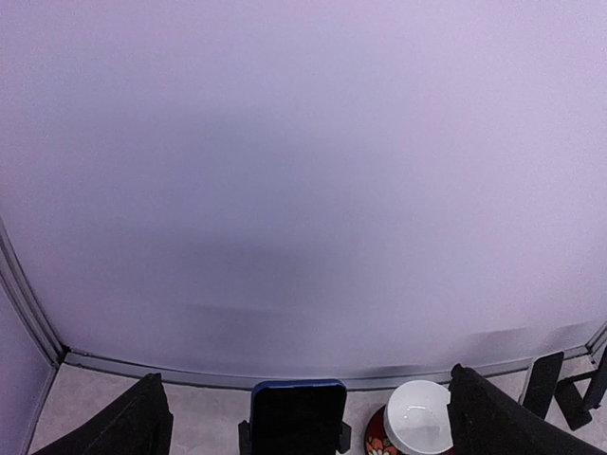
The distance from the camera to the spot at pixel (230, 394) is 464mm.
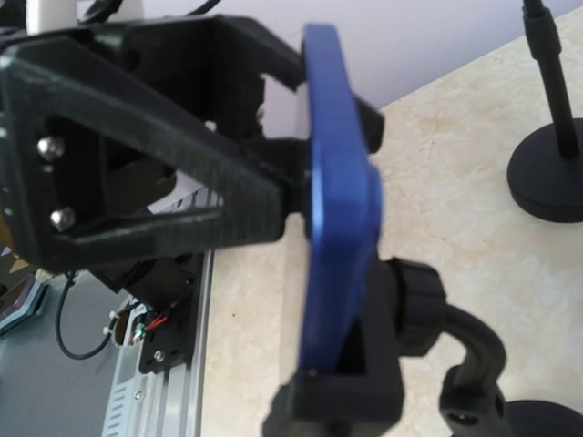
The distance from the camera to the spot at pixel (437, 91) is 546mm.
